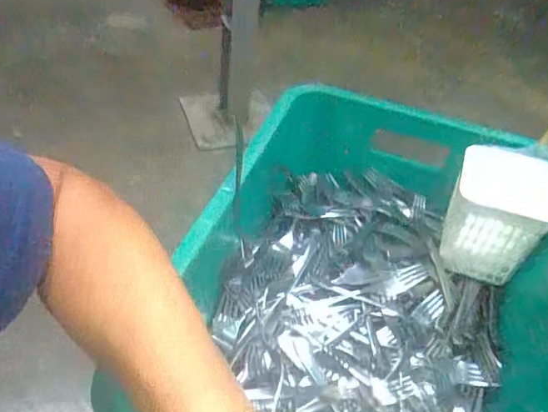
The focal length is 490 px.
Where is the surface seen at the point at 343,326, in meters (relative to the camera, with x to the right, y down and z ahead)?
(0.081, 0.140, 0.578)

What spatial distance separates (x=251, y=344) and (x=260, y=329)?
1.9 centimetres

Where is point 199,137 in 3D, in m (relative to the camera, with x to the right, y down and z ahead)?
(-0.259, -0.239, 1.688)

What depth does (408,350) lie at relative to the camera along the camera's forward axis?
0.564 m

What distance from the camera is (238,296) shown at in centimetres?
55.3

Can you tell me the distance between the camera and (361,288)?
23.86 inches

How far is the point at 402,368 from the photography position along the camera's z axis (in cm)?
53.0

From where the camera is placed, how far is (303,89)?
2.288ft

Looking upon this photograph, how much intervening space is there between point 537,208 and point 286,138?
0.338m

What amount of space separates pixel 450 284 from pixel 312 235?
188mm

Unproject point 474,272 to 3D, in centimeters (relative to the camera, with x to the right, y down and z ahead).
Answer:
(25.8, 8.5, 64.5)

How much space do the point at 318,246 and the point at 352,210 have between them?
9.9cm

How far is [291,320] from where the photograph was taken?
558mm

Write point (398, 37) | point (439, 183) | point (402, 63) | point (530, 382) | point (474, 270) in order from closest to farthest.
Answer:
point (530, 382) < point (474, 270) < point (439, 183) < point (398, 37) < point (402, 63)

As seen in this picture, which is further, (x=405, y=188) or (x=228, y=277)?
(x=405, y=188)

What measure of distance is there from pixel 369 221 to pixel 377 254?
0.077 metres

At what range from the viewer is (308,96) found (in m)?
0.690

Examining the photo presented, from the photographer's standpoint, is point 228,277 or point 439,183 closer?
point 228,277

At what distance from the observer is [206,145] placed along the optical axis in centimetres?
168.2

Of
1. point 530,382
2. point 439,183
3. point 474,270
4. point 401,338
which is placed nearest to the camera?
point 530,382

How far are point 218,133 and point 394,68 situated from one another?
0.618m

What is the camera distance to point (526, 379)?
0.532m
